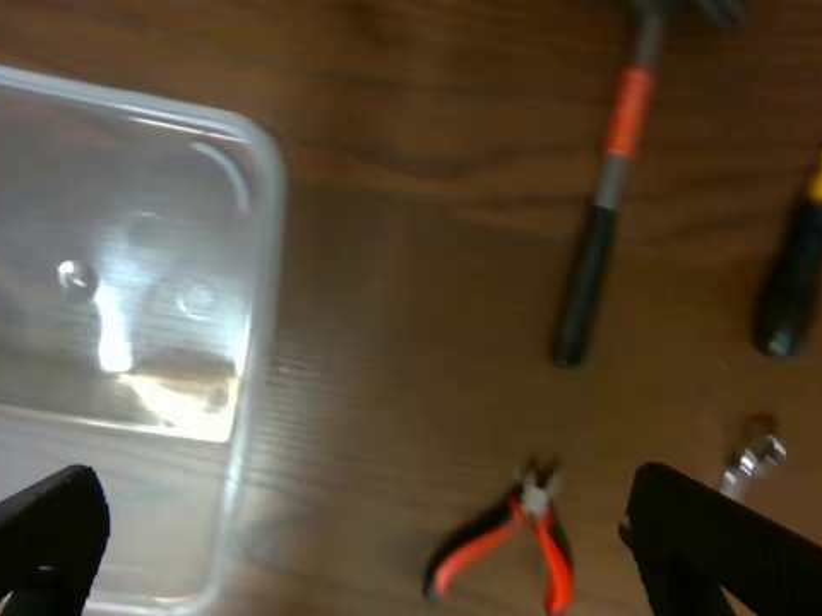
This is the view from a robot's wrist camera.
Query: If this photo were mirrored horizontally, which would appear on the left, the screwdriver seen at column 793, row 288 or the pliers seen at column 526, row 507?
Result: the screwdriver
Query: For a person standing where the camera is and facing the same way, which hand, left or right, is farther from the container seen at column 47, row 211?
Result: right
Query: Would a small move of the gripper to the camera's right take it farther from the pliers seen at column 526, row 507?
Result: no
